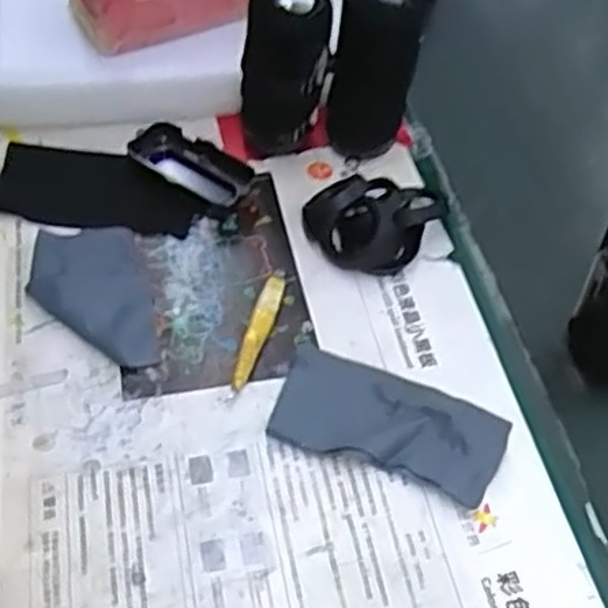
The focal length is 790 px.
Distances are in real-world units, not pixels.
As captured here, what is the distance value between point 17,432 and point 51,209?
0.21 m

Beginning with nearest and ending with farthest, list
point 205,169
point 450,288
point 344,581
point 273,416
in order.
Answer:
point 344,581 → point 273,416 → point 450,288 → point 205,169

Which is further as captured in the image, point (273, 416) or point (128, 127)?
point (128, 127)

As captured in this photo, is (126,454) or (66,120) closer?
(126,454)

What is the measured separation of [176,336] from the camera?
587 millimetres

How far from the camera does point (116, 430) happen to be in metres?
0.53

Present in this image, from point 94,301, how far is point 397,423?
0.24m

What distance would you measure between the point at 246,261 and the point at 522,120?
2.354 feet

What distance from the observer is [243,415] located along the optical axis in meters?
0.55

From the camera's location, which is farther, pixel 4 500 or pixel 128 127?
pixel 128 127

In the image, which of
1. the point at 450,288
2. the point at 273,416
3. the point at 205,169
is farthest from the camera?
the point at 205,169

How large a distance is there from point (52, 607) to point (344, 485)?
0.19m

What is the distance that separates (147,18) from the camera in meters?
0.75

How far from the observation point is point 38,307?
1.946ft

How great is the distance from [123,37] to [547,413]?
515 millimetres

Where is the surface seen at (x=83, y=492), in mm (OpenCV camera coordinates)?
(-143, 123, 506)

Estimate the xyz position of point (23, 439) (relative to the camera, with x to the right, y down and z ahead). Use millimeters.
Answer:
(-190, 92, 526)

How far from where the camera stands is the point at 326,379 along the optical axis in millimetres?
563

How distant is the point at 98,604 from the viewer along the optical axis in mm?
461

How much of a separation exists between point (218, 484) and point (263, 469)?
3.1 centimetres

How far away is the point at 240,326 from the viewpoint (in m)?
0.59

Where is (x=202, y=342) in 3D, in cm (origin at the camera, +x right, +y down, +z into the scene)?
(-7.5, 3.0, 58.2)

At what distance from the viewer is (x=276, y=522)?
0.50 meters
